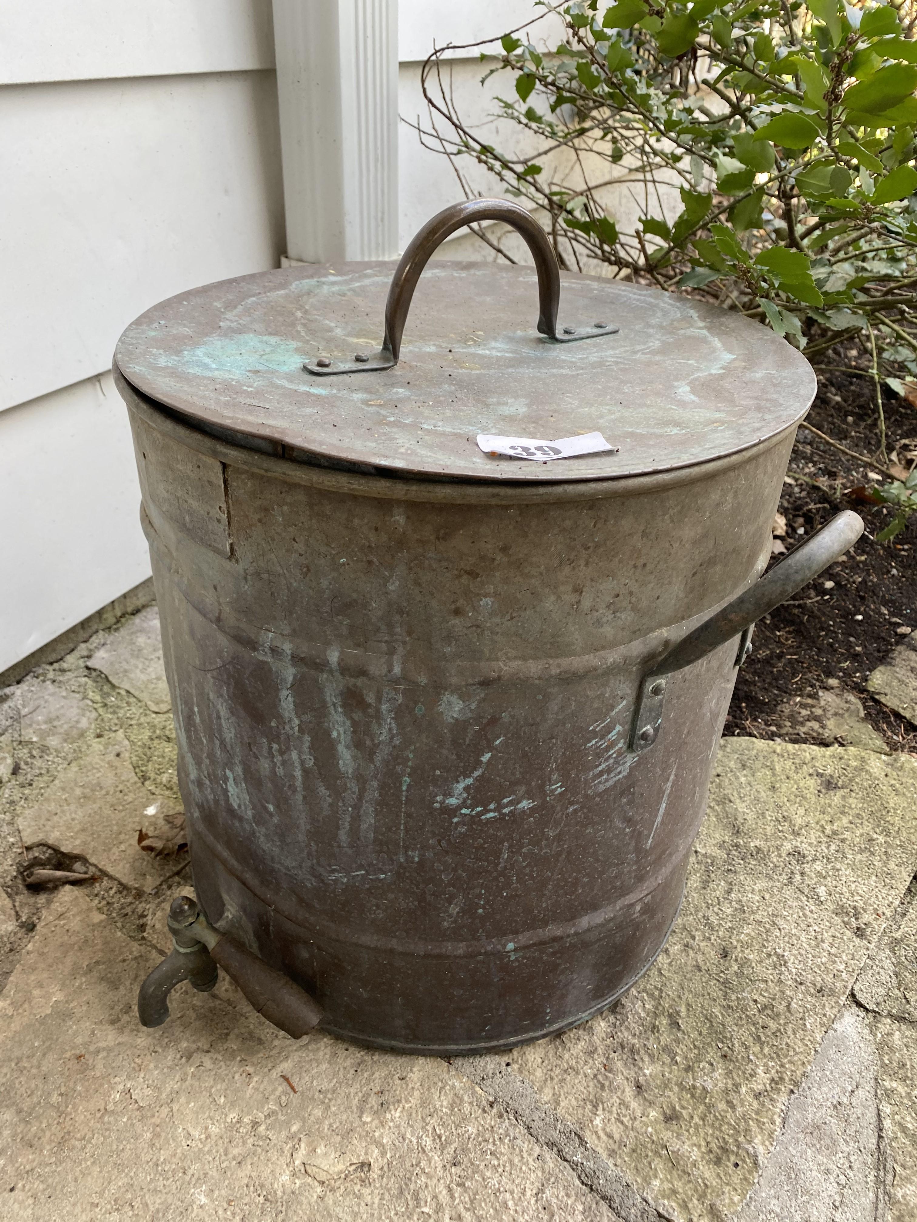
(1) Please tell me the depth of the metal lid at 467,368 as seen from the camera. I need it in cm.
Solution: about 73.3 centimeters
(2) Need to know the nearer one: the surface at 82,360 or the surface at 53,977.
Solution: the surface at 53,977
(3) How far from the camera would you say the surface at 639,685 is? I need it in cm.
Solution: about 70.3 centimeters
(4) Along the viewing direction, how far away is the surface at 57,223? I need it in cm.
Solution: about 103.1 centimeters
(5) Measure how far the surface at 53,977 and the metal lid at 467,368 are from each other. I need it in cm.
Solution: about 49.9 centimeters
